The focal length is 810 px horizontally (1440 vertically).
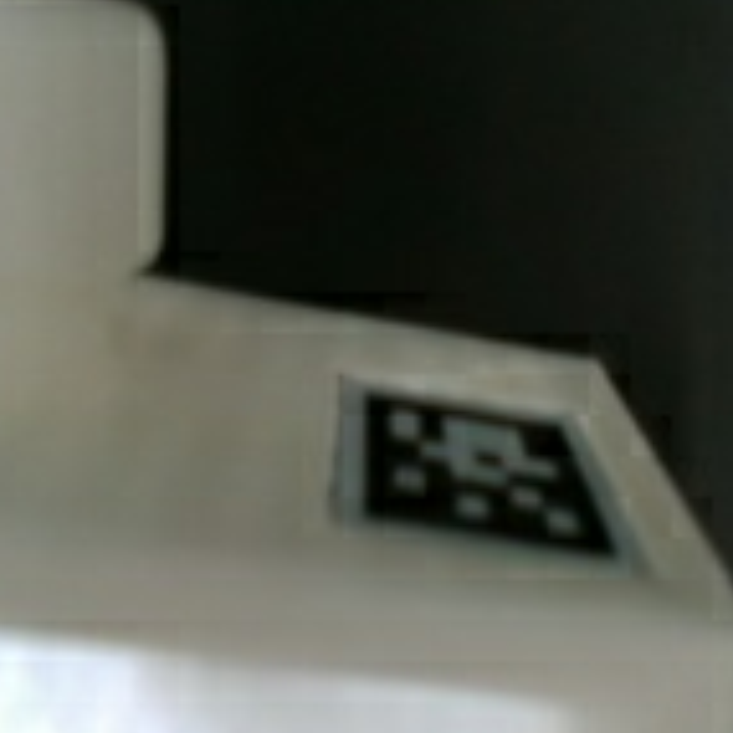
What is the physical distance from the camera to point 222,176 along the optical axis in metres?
0.093

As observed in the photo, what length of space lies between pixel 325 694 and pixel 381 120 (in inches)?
1.55

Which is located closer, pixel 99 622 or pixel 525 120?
pixel 99 622

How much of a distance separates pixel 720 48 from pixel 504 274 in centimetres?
2.8

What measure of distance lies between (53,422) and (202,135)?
3.3 cm

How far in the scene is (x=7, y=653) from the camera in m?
0.099

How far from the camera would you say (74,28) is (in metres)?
0.064

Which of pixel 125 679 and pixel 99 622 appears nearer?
pixel 99 622

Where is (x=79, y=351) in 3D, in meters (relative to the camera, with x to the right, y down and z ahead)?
(-0.023, -0.001, 0.068)

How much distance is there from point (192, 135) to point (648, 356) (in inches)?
2.15

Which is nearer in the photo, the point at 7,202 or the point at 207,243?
the point at 7,202

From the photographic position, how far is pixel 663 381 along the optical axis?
95 mm

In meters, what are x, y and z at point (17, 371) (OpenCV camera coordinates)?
(-0.028, 0.000, 0.067)

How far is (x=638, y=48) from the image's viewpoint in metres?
0.090

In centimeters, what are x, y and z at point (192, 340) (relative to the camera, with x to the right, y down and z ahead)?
(-1.7, -0.1, 8.1)

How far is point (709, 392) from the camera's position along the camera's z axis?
9.5 cm

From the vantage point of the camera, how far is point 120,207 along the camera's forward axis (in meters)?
0.067

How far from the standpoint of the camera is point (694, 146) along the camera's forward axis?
3.59 inches

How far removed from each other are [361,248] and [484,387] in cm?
1.8

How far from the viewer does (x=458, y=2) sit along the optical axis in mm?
90
